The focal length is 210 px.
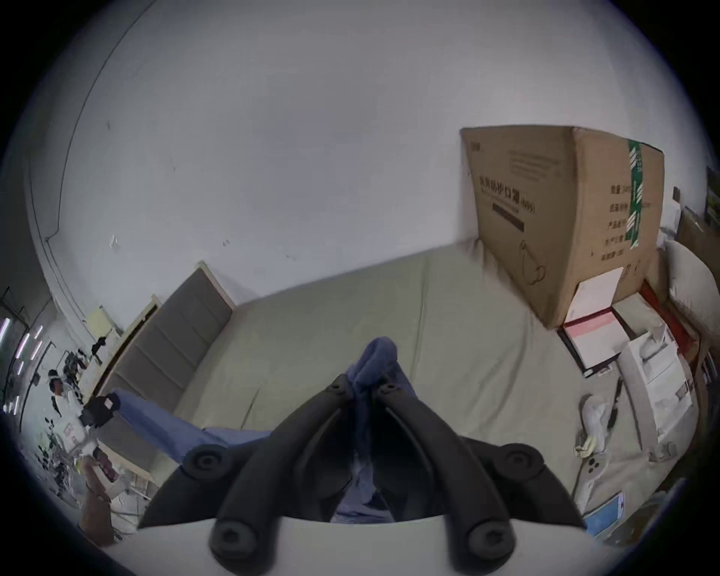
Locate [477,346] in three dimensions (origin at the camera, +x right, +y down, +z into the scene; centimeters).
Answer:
(30.7, 15.3, 49.2)

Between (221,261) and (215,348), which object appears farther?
(221,261)

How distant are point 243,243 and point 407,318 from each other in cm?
91.9

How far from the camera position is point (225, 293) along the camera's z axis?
1.222 meters

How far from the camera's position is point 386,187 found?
2.707 feet

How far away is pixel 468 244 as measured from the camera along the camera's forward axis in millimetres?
879

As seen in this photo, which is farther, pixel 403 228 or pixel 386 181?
pixel 403 228

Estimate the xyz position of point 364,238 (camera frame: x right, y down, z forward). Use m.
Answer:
(0.022, -0.231, 0.967)

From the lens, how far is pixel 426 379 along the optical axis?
479 millimetres

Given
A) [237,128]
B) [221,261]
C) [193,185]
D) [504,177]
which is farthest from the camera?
[221,261]

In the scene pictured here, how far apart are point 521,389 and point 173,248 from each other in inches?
71.94

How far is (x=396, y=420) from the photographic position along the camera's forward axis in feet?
0.230

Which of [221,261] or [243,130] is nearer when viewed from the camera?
[243,130]

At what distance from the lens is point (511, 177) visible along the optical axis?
1.483ft

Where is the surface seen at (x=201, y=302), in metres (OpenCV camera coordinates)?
(-0.920, 0.080, 1.013)

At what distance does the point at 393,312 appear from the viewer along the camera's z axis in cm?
71.2

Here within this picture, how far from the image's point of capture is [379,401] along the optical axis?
8.4 cm

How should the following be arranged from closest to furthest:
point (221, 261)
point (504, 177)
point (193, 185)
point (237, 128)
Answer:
point (504, 177), point (237, 128), point (193, 185), point (221, 261)

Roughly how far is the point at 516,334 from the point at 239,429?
2.833 feet

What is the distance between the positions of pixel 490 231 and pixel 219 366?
4.352 ft

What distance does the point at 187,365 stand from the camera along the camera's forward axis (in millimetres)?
810

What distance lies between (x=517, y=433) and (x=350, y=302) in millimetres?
710

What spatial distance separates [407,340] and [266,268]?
865 millimetres
